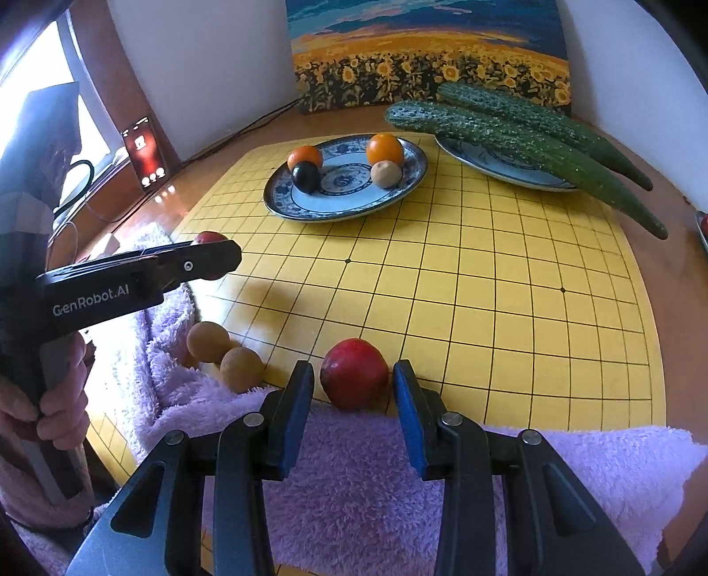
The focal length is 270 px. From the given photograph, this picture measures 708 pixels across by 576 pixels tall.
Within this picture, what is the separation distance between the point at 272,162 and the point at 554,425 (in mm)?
368

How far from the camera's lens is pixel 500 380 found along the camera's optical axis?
0.378 feet

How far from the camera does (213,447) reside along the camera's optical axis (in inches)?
2.65

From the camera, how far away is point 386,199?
0.197 meters

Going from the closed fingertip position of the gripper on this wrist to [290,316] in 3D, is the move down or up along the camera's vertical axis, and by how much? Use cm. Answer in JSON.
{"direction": "up", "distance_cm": 2.5}

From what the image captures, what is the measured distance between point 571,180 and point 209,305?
29.1 cm

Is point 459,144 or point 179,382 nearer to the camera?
point 179,382

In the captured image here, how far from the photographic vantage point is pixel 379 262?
0.172 m

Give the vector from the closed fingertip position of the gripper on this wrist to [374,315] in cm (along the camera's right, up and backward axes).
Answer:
(1.0, 2.7, -2.2)

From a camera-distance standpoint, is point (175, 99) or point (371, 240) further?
point (175, 99)

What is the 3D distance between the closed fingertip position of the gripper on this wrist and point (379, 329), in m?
0.028

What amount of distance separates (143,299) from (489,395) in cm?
15.1

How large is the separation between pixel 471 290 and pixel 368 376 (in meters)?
0.082

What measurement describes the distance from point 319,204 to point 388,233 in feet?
0.225

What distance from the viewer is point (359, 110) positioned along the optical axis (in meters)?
0.376

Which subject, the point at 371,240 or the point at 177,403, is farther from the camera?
the point at 371,240

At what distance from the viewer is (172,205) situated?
0.327 m

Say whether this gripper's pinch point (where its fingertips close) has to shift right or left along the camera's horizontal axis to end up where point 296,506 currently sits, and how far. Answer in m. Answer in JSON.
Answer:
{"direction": "left", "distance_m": 0.024}

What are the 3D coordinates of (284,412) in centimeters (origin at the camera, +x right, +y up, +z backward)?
(-2.3, -3.8, -8.2)

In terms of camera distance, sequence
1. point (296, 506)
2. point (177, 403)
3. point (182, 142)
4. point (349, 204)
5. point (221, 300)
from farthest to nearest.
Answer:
1. point (182, 142)
2. point (349, 204)
3. point (221, 300)
4. point (177, 403)
5. point (296, 506)

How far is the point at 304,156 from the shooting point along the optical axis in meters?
0.225

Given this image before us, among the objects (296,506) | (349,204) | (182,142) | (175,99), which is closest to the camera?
(296,506)

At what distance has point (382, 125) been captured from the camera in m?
0.315

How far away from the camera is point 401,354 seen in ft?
0.444

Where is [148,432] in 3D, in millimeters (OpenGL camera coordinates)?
(-105, -68, -96)

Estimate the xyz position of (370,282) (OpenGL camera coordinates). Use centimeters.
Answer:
(1.0, 0.9, -16.4)

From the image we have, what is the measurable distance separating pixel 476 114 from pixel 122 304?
26.3cm
